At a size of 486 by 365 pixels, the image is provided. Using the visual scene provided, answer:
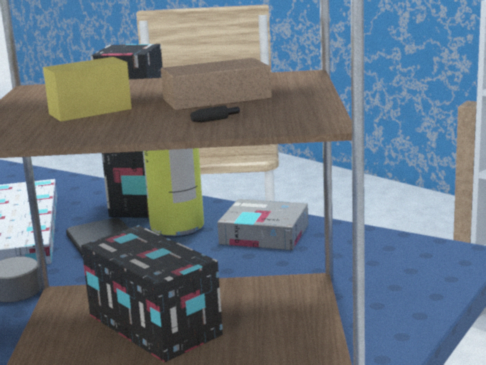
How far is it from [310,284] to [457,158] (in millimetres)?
2016

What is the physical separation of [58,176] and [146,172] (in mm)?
300

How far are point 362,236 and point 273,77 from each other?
0.727ft

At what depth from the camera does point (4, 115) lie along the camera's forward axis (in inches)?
26.76

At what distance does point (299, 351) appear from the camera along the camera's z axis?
714 mm

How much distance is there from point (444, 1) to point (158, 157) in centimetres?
241.0

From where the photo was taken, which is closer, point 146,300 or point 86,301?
point 146,300

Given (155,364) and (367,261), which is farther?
(367,261)

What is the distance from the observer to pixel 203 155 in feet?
7.989

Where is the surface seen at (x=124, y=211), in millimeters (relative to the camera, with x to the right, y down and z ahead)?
(-152, 37, 1050)

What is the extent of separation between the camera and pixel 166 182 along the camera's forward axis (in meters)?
0.956

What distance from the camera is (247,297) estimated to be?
0.814 m

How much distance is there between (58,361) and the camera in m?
0.719

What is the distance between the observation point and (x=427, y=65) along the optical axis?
323.3 cm

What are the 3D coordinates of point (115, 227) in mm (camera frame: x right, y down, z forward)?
(-156, 55, 1000)

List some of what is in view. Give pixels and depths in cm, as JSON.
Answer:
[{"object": "box", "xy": [216, 83], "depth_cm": 66.8}, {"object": "can", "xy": [174, 192], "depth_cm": 96.0}]

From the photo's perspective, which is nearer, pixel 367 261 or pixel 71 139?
pixel 71 139

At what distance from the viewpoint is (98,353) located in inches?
28.68
